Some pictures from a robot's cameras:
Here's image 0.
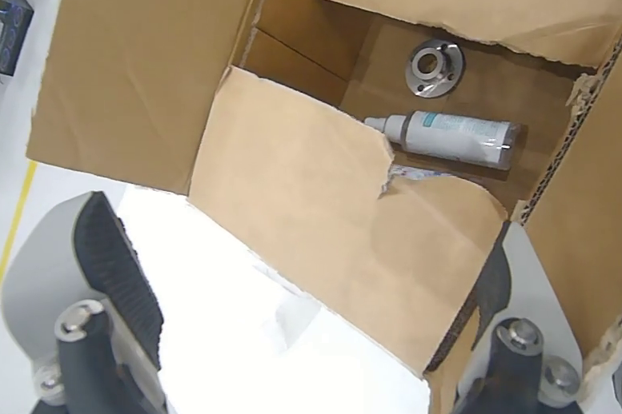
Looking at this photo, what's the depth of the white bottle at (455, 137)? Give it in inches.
12.7 in

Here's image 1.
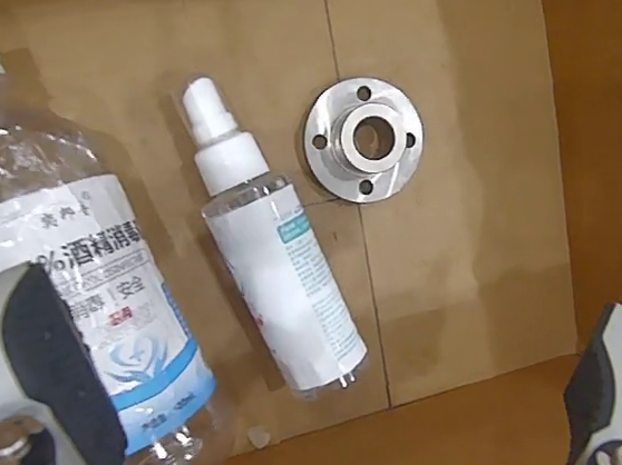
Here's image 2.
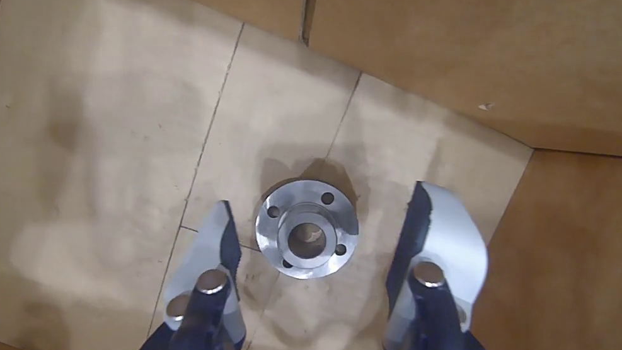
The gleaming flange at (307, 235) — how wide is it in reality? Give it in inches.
2.1 in

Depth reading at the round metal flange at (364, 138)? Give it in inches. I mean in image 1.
9.9 in

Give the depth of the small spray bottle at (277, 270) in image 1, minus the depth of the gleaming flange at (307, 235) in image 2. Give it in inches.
1.9 in

